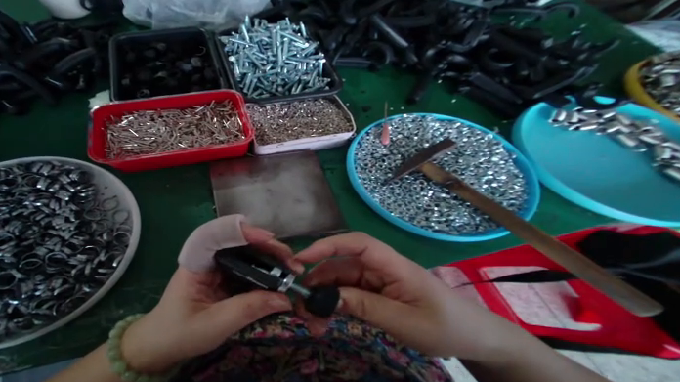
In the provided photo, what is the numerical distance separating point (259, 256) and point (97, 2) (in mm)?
754

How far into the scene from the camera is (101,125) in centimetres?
31.3

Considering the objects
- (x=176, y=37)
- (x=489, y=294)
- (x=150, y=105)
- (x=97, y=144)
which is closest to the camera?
(x=97, y=144)

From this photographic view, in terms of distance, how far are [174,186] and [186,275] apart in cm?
24.0

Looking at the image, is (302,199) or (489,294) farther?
(489,294)

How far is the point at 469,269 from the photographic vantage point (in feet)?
3.82

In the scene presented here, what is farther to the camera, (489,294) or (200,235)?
(489,294)

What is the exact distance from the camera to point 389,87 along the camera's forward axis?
0.56 m

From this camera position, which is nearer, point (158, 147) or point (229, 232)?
point (229, 232)

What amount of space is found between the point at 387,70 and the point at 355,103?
134 millimetres

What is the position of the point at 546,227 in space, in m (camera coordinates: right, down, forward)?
(0.262, 0.060, 0.496)

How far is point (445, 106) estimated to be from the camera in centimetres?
56.2

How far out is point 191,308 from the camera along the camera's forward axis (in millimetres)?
175

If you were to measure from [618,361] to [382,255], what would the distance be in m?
1.65

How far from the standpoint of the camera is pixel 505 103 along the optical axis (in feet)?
1.85

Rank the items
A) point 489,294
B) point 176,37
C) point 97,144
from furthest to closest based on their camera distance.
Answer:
1. point 489,294
2. point 176,37
3. point 97,144

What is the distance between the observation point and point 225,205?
13.93 inches

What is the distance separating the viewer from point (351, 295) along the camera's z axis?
20.0 centimetres

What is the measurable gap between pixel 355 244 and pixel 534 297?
4.883 ft

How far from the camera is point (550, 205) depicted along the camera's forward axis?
1.630ft

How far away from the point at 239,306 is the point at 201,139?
0.943 ft

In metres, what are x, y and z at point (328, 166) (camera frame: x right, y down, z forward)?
(-0.020, -0.048, 0.442)

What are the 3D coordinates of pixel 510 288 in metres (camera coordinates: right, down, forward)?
(0.610, 0.483, 1.401)
